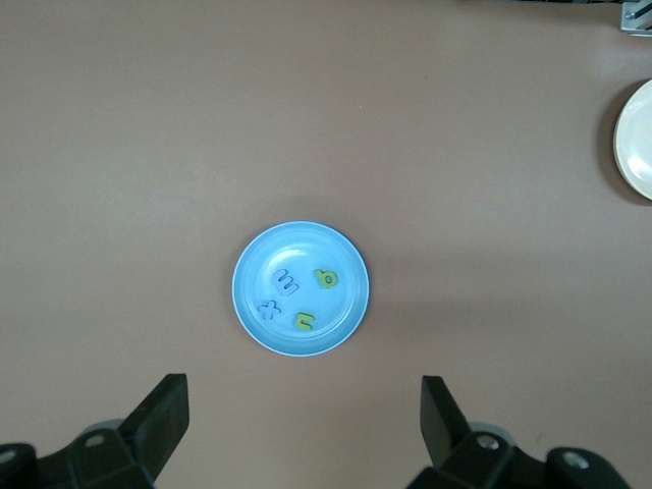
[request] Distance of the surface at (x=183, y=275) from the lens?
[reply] 59.2 cm.
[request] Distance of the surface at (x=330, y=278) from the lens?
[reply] 59.8 cm.
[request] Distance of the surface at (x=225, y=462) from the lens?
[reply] 61.3 cm.
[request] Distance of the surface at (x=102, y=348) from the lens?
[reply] 59.3 cm.
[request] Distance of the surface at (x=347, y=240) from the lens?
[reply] 57.5 cm.
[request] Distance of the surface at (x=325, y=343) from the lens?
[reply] 59.0 cm.
